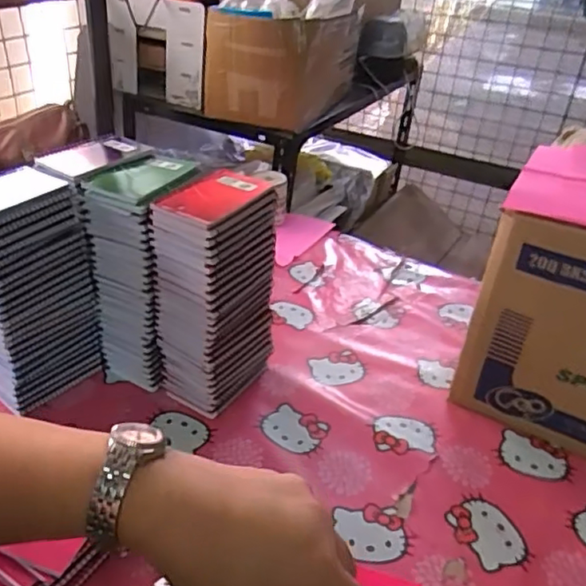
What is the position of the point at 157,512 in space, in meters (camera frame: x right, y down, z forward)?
(-0.063, 0.101, 0.263)

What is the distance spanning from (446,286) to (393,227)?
0.857 m

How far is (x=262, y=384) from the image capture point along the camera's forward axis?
829 mm

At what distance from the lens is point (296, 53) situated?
1159 mm

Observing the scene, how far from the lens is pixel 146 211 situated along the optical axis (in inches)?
25.62

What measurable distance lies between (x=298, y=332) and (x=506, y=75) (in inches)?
48.78

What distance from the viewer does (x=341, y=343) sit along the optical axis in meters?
0.923

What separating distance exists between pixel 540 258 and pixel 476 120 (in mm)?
1319

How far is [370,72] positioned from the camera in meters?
1.589

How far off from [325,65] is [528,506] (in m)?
0.951

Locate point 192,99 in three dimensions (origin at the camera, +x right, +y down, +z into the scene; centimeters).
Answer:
(-23.1, -43.6, 133.4)

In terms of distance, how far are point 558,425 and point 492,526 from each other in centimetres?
17.1

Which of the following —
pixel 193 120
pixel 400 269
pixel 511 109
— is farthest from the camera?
pixel 511 109

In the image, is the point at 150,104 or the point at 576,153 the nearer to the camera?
the point at 576,153

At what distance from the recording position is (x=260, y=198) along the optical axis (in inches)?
26.72

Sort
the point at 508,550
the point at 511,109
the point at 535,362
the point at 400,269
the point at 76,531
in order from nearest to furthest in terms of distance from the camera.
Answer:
the point at 76,531 < the point at 508,550 < the point at 535,362 < the point at 400,269 < the point at 511,109

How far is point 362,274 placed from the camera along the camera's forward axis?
111.5 centimetres

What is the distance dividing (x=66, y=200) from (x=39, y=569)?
15.41 inches

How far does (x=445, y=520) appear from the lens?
66.6cm

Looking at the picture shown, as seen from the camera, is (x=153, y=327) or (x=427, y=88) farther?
(x=427, y=88)

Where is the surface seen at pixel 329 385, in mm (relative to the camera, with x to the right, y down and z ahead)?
(49, 132, 846)

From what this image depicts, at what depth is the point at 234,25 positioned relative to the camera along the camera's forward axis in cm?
115.7

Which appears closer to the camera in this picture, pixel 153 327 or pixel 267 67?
pixel 153 327
